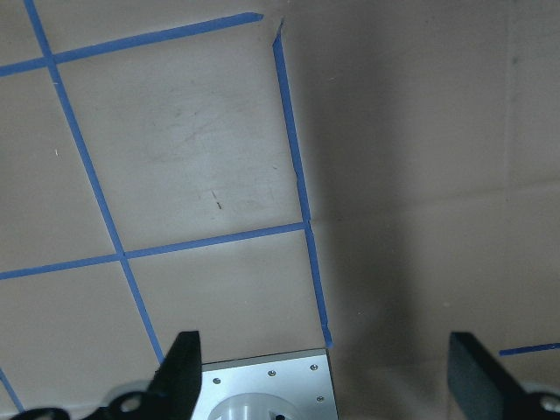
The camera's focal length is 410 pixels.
[request] How far is the surface at 450,249 from me, looking through this camera?
[reply] approx. 51.7 centimetres
[request] Could you estimate how far the surface at 160,100 is from the camera?
[reply] approx. 44.7 centimetres
[request] From the camera's point of view, which is nearer: the surface at 247,357 or the surface at 272,100?
[reply] the surface at 272,100
